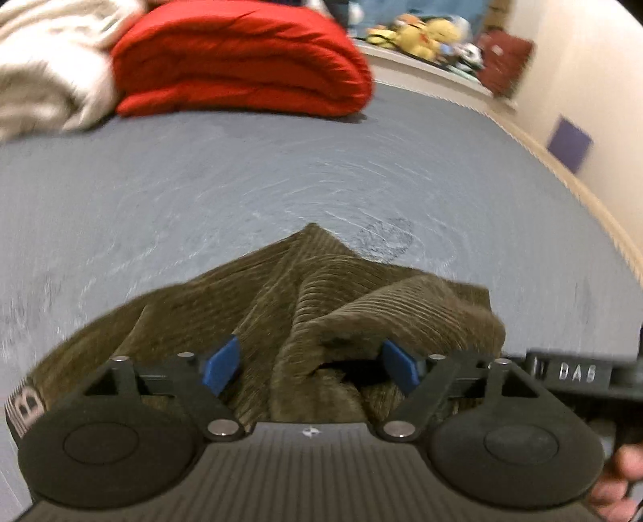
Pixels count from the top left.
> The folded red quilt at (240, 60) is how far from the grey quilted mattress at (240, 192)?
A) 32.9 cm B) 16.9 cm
A
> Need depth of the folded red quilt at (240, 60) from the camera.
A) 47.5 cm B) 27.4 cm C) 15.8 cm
A
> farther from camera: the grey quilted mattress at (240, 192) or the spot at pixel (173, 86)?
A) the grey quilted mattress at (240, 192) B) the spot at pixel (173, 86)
B
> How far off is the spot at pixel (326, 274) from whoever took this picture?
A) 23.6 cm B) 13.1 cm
A
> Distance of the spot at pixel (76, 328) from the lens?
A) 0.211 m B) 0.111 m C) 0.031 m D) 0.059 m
A
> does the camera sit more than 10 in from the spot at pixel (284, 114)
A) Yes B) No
A
